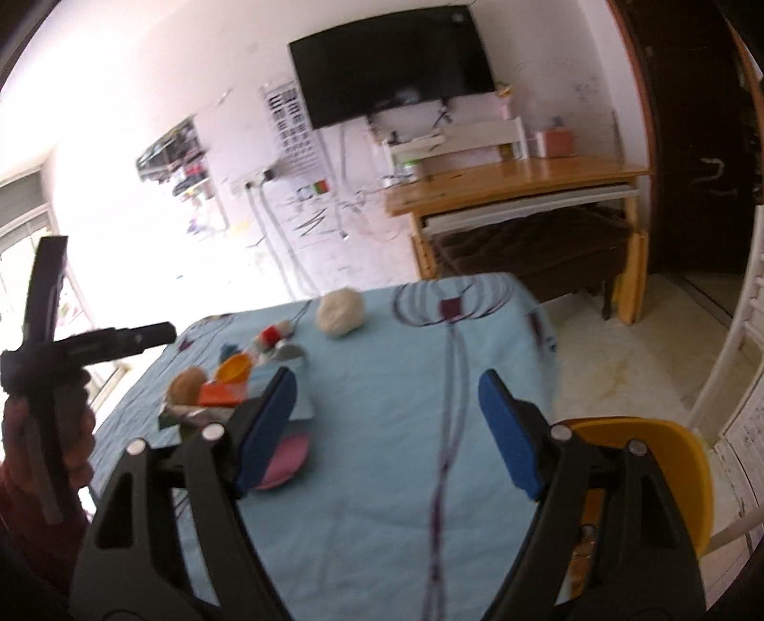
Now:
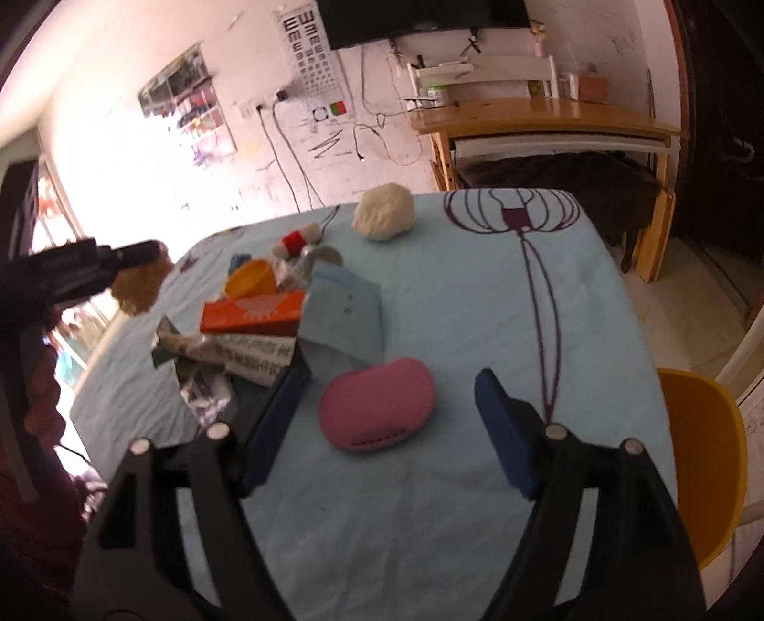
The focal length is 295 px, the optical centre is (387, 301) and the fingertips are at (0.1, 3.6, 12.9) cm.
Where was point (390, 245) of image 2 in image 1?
[344, 341]
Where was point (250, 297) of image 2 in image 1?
[236, 383]
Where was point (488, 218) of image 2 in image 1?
[427, 310]
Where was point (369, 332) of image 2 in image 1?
[321, 412]
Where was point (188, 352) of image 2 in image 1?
[188, 418]
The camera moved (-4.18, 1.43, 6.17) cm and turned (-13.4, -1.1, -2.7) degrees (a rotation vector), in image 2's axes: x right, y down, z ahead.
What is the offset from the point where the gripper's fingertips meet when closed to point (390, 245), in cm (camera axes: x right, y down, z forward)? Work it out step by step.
In image 1: (344, 341)
Lens distortion: small
With the camera's turn undone = (344, 341) rotated by (13.4, 1.1, 2.7) degrees = (350, 270)
Shift in x = 350 - 390 = -40 px
Pixels from centre = 350 - 387 = -37 px
Depth = (focal length * move right - pixels from centre * move ahead) / shift = (295 * (-4.18) - (-37) * 6.17) / (-40) = (-1233.1 - (-228.29)) / (-40) = -1004.81 / (-40) = 25.1 cm
Right of the camera = (x - centre x) * depth / focal length = (390 - 387) * 25.1 / 295 = 0.3 cm
Down from the camera = (y - centre y) * depth / focal length = (245 - 301) * 25.1 / 295 = -4.8 cm
From the fingertips = (right, down, depth) - fingertips = (0.3, -4.8, 25.1) - (0.1, 3.6, 12.9) = (0.2, -8.4, 12.2) cm
Would the fingertips close on that exact spot? no
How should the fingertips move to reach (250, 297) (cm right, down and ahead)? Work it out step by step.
In image 1: (236, 383)
Lens distortion: too large to triangulate
Depth ~ 18.6 cm
Right of the camera ~ -9.3 cm
Down from the camera ~ -0.3 cm
From the fingertips = (right, down, depth) - fingertips = (-9.3, -0.3, 18.6) - (0.1, 3.6, 12.9) = (-9.4, -3.9, 5.7) cm
Would the fingertips close on that exact spot? no
